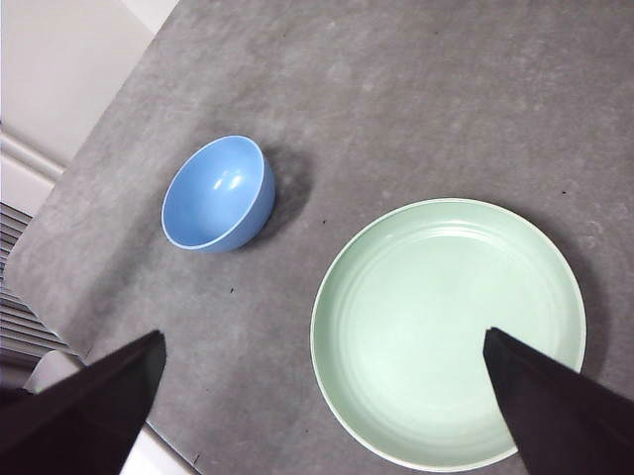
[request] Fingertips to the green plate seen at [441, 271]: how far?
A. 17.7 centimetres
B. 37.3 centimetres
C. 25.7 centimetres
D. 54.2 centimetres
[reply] C.
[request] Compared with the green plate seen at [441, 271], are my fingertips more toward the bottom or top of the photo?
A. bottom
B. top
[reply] A.
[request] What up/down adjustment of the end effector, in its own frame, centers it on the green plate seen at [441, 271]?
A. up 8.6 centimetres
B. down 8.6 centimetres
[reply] B.
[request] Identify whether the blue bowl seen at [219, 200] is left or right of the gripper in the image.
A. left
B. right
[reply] A.
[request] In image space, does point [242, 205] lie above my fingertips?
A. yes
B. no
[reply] A.
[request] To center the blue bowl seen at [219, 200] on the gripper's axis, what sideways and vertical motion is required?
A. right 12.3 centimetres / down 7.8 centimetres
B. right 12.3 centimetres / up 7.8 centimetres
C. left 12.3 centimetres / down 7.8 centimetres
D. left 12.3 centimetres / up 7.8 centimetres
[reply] C.
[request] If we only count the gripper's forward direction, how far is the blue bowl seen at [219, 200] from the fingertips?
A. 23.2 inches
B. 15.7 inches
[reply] B.
